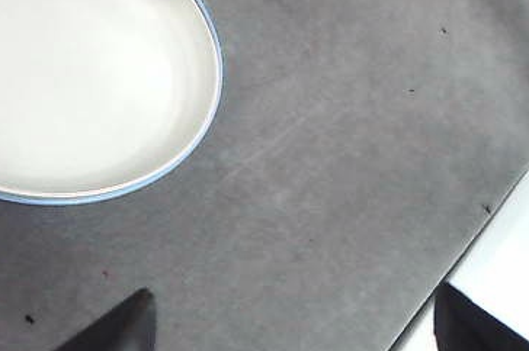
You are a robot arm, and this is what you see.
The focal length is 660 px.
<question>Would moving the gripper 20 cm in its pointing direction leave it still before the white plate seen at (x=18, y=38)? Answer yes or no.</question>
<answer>yes</answer>
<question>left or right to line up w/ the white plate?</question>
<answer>I'd say left.</answer>
